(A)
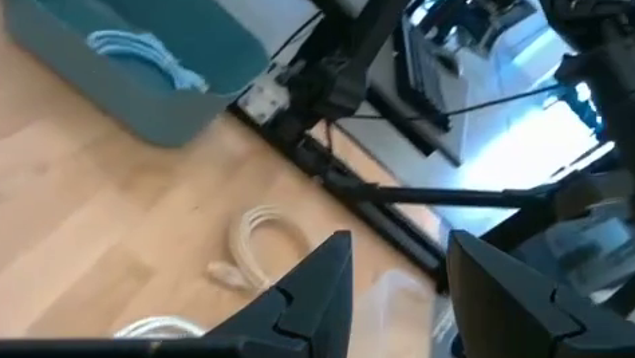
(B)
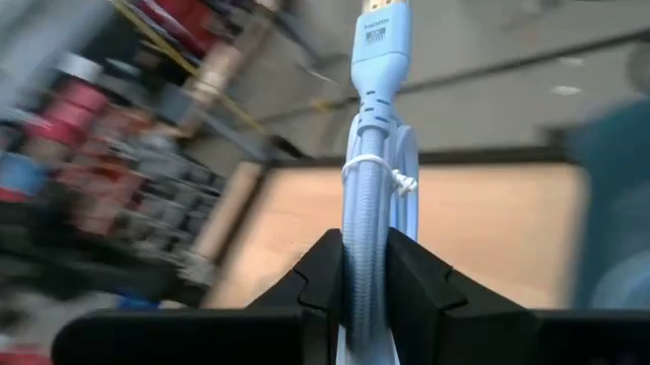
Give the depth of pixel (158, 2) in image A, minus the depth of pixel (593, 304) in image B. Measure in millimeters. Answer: 307 mm
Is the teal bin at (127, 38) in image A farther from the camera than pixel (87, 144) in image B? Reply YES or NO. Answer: NO
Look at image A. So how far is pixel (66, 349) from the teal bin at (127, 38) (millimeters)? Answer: Approx. 629 mm
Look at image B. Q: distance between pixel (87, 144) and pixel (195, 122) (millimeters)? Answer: Approx. 640 mm
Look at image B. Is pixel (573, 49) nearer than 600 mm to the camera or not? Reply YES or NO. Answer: NO
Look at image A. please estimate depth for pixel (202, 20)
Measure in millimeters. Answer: Approx. 594 mm
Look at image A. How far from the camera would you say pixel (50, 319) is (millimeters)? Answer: Approx. 371 mm
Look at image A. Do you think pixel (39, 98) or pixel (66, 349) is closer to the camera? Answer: Pixel (66, 349)
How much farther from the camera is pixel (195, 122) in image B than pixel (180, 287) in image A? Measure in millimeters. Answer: 1805 mm
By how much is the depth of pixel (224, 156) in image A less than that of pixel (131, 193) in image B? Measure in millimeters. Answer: 1488 mm
